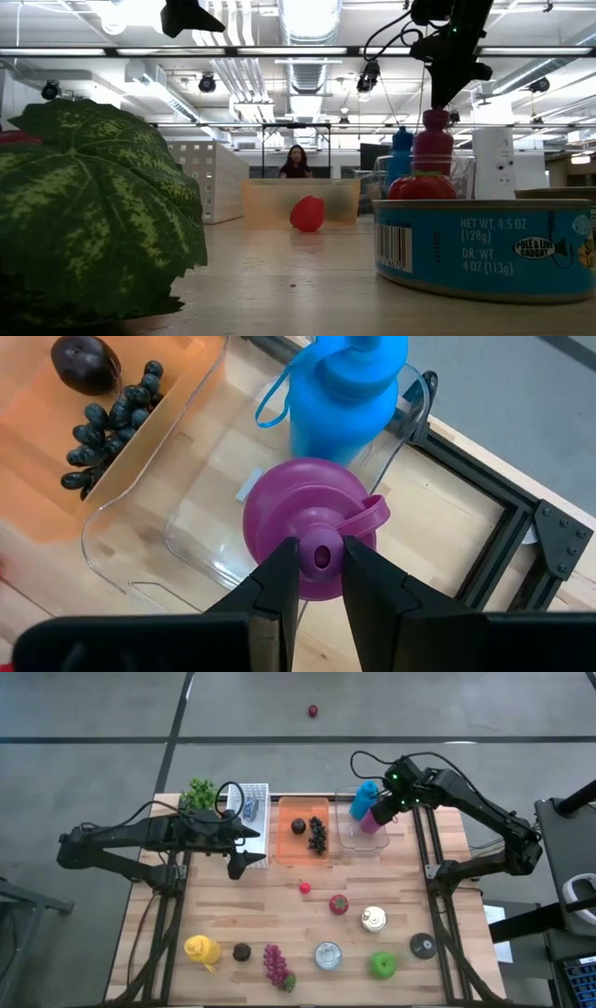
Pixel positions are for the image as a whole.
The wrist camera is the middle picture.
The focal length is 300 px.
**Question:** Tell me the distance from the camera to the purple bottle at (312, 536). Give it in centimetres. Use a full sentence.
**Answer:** The distance between the lens and the purple bottle at (312, 536) is 10.5 centimeters.

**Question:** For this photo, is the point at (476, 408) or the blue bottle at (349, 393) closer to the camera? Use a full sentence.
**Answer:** Between the point at (476, 408) and the blue bottle at (349, 393), the lens is nearest to the blue bottle at (349, 393).

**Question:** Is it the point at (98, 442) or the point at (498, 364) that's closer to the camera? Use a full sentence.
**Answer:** Of the point at (98, 442) and the point at (498, 364), the lower depth value goes to the point at (98, 442).

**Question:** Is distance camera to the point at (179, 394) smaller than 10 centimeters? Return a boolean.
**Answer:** false

